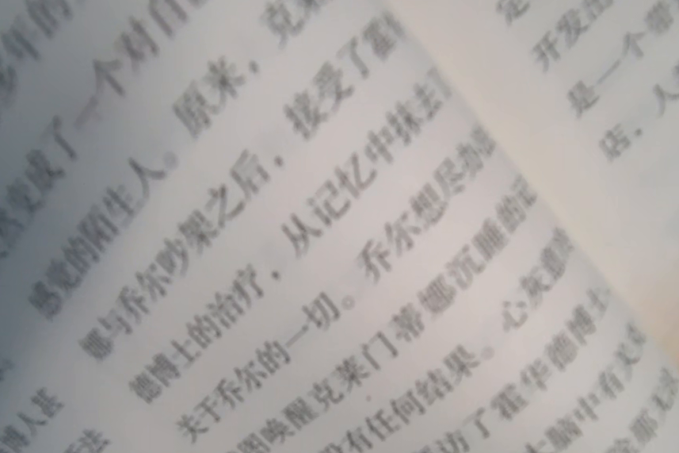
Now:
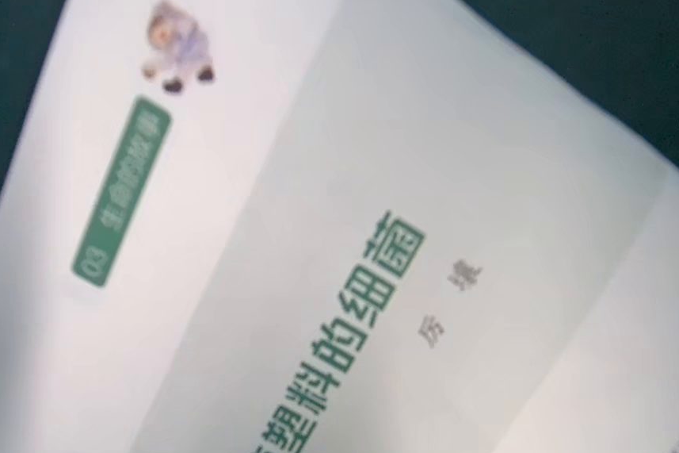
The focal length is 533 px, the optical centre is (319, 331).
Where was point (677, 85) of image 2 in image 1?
out of view
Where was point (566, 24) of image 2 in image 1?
out of view
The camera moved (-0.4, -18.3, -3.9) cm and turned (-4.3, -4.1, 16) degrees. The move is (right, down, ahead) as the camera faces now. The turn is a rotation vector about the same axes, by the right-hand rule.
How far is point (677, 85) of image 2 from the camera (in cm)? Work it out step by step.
Same point in image 1: out of view, so can't triangulate
Depth by eye ≈ 8.1 cm
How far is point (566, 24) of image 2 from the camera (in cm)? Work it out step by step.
Same point in image 1: out of view, so can't triangulate
Depth by eye ≈ 7.8 cm
